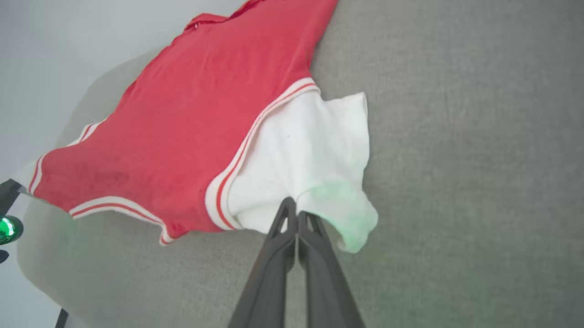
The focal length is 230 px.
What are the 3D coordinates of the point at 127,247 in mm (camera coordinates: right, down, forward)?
(-204, 106, 276)

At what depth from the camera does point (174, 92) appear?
307 millimetres

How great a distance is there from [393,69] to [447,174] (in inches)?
4.34

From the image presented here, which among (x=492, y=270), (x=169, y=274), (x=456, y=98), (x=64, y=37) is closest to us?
(x=492, y=270)

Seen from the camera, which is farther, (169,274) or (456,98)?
(169,274)

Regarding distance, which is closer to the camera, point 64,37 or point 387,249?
point 387,249

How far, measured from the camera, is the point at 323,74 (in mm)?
239

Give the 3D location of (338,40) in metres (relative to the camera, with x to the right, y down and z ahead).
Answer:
(0.055, -0.139, 0.254)

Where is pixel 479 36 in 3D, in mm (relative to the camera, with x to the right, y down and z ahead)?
(171, -115, 195)

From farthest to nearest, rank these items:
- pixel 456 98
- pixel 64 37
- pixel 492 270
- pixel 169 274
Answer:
pixel 64 37
pixel 169 274
pixel 456 98
pixel 492 270

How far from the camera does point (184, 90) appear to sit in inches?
11.71

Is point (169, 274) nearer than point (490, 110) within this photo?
No

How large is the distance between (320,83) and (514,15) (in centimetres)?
18.7

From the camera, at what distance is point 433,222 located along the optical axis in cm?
15.4

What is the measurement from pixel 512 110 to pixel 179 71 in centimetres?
37.5

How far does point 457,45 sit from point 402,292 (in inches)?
8.43

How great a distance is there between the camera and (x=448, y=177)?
0.160 meters

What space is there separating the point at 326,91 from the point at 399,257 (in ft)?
0.530

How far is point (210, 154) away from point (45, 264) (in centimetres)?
40.6

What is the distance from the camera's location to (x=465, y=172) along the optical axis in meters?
0.157

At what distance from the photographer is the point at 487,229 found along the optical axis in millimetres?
142

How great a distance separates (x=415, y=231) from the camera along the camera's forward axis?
0.513ft

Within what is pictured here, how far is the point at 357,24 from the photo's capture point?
0.256 m
